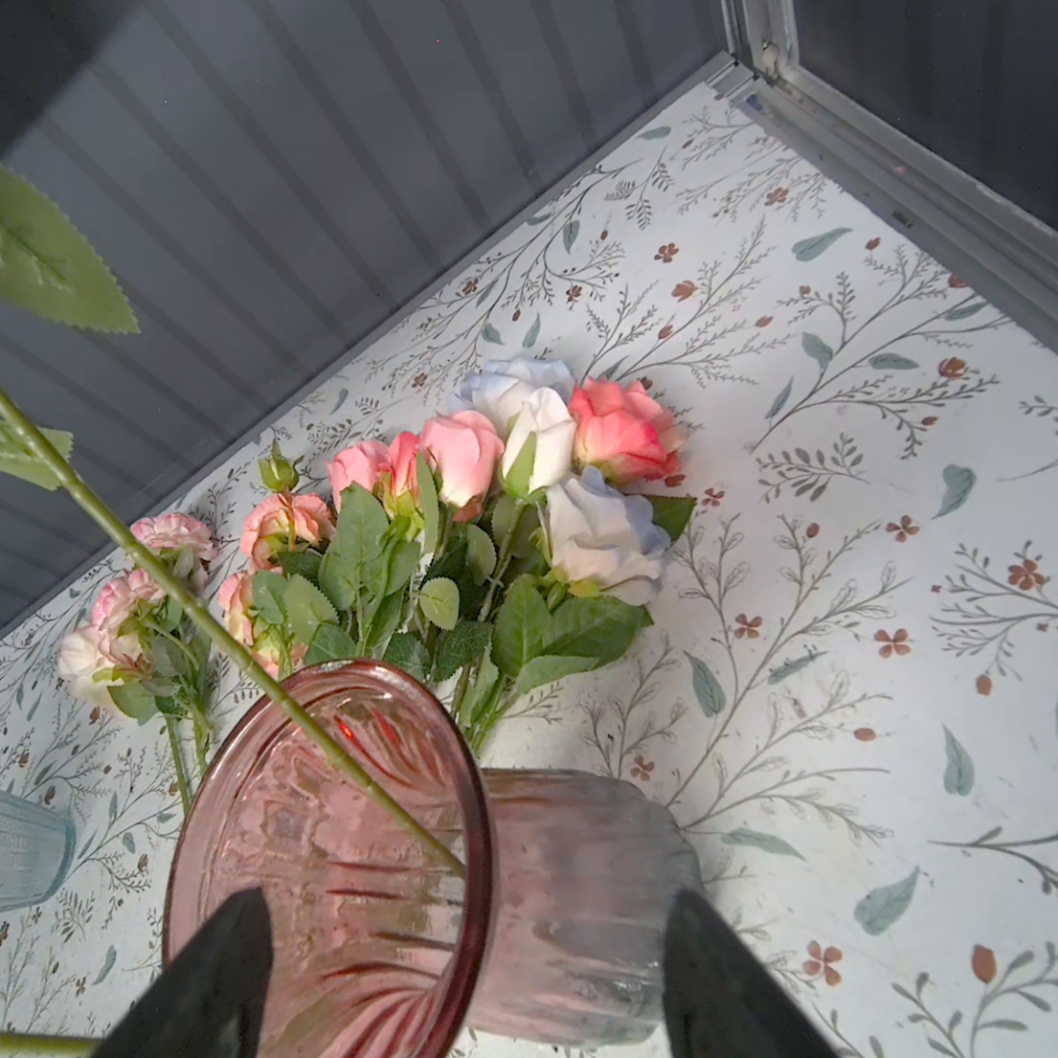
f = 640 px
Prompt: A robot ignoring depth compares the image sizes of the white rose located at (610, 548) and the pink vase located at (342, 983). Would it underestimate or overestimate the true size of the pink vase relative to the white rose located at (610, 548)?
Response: Overestimate

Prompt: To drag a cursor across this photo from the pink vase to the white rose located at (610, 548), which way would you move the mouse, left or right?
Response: Right

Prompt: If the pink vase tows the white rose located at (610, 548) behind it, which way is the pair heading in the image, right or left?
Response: Left

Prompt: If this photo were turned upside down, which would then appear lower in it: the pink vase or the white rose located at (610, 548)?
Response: The white rose

